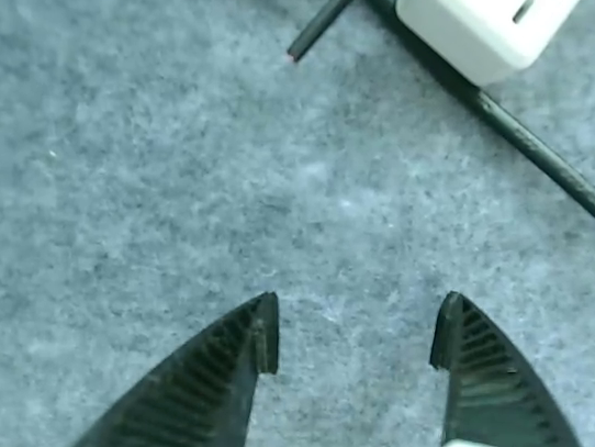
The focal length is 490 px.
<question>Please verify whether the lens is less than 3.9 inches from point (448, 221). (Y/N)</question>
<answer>N</answer>
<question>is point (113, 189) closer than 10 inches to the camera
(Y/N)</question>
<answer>Y</answer>
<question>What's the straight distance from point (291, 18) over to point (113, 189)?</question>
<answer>3.0 inches</answer>
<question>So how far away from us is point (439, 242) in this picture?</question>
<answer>6.2 inches</answer>
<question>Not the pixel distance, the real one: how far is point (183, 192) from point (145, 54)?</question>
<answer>1.7 inches</answer>
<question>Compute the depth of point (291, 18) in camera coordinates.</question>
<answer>6.0 inches</answer>
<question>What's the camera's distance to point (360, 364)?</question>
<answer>6.3 inches</answer>
